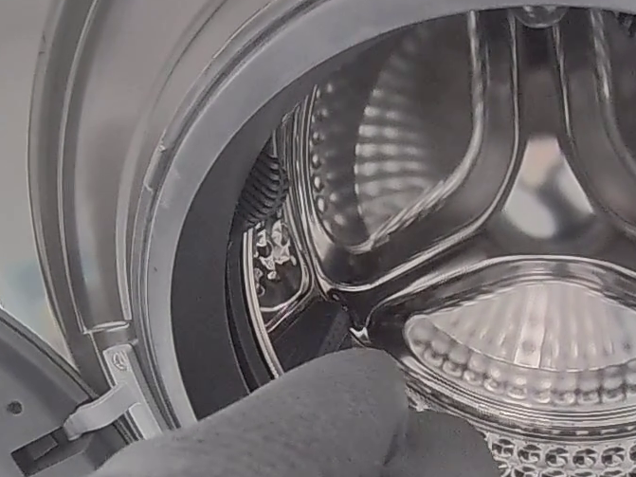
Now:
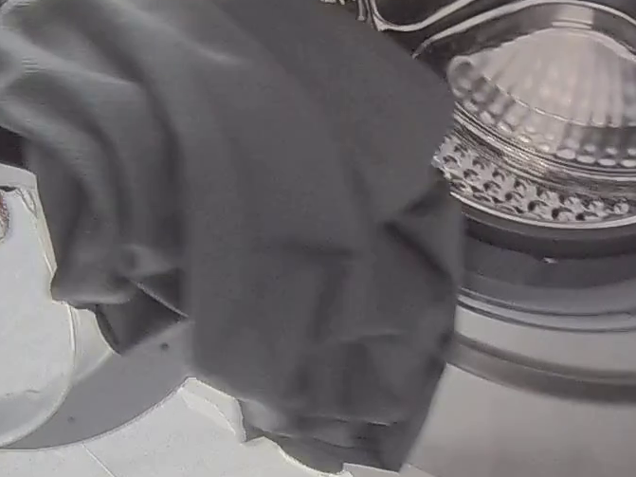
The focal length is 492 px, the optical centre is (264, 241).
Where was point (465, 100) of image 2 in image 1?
[443, 364]
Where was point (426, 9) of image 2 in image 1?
[376, 270]
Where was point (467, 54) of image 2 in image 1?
[427, 313]
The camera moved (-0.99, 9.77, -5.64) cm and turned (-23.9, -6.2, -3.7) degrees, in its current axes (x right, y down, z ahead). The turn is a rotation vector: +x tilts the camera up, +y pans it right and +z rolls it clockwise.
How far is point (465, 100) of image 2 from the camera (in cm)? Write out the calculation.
Same point in image 1: (443, 364)
Lens distortion: too large to triangulate
Depth ≈ 54.0 cm
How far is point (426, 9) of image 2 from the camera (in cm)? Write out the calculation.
Same point in image 1: (376, 270)
Lens distortion: too large to triangulate
Depth ≈ 51.1 cm
